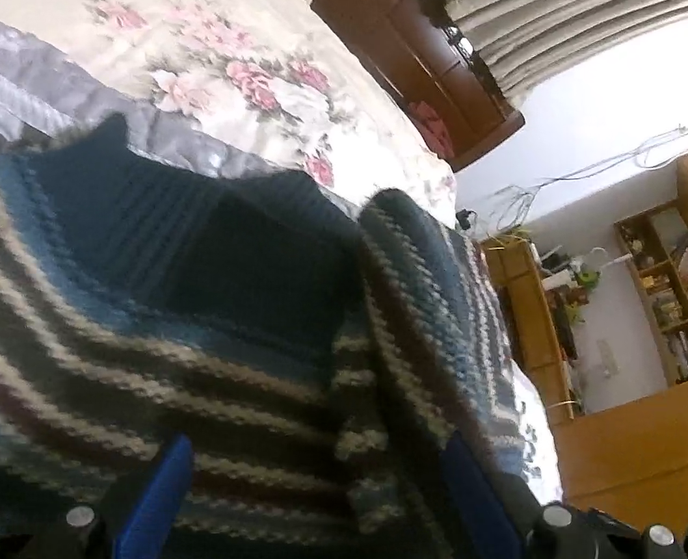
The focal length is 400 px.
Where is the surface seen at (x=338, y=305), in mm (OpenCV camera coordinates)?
(-3, 14, 219)

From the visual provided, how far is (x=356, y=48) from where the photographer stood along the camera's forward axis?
1393mm

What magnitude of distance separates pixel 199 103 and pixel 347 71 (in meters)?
0.751

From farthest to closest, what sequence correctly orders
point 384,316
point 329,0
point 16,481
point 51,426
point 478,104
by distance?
point 478,104, point 329,0, point 384,316, point 51,426, point 16,481

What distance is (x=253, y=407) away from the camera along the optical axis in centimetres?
16.1

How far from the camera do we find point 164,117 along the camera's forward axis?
22.9 centimetres

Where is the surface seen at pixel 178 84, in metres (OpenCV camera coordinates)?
(-0.269, -0.341, 0.578)

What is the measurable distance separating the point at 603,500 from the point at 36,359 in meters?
2.051

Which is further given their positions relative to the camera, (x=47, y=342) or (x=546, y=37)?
(x=546, y=37)

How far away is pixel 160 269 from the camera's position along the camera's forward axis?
172 millimetres

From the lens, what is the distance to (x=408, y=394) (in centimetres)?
15.1

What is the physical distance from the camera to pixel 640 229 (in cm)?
219.6

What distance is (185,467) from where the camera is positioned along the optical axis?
0.322 feet

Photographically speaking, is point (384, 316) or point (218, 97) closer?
point (384, 316)

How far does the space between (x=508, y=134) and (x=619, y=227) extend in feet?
4.175

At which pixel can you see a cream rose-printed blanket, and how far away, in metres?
(162, 21), 0.590 metres

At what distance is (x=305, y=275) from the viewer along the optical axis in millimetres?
219

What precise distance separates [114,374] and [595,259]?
2.836m
